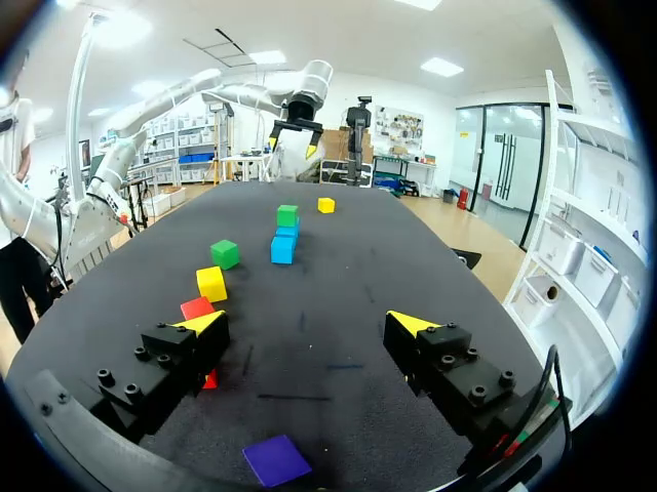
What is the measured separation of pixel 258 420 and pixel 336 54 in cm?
458.9

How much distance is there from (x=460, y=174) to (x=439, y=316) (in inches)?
207.52

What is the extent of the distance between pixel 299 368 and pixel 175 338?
0.14 meters

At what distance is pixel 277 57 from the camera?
9.836 ft

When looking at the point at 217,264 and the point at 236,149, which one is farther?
the point at 236,149

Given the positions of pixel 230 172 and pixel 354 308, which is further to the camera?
pixel 230 172

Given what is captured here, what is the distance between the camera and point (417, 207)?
353.7 cm

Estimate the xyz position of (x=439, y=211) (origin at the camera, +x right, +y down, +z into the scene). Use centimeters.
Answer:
(229.8, -49.0, 347.3)

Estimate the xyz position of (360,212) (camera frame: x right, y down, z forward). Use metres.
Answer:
(0.123, -0.067, 0.557)

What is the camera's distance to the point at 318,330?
0.21 m

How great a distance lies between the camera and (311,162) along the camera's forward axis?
424.6cm

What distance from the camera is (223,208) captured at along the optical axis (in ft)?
1.74

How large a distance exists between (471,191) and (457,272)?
15.802 feet

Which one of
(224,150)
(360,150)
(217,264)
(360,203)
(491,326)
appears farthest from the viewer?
(224,150)

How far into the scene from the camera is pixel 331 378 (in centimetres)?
15.6

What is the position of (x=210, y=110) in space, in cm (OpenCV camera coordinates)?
(-207.9, -259.8, 346.7)

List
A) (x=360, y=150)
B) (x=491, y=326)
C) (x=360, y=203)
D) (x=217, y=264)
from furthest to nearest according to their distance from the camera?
(x=360, y=150) → (x=360, y=203) → (x=217, y=264) → (x=491, y=326)

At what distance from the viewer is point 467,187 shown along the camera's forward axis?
3.86 m

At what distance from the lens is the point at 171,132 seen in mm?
3831

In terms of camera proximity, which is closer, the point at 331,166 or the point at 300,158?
the point at 331,166

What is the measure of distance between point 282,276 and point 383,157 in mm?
4340

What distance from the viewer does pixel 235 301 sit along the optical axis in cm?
23.5

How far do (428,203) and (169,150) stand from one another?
5.87m
